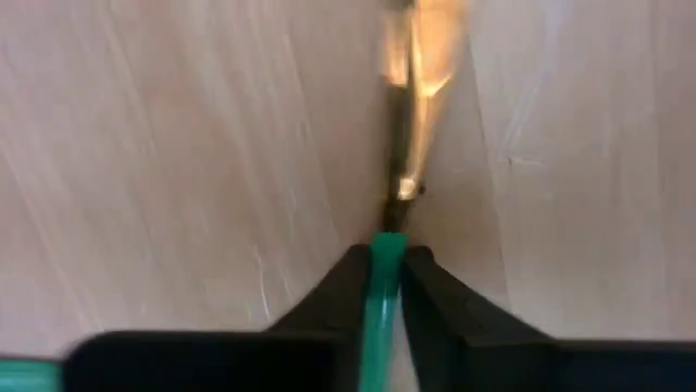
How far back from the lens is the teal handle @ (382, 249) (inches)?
The teal handle @ (382, 249) sits about 3.8 inches away.

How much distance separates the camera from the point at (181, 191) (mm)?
105 millimetres, roughly.

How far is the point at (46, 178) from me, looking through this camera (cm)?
It's about 10.6 centimetres away.

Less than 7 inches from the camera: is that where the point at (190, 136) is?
yes

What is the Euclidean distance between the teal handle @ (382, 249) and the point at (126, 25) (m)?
Roughly 0.092 metres in a straight line.

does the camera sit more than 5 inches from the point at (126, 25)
no

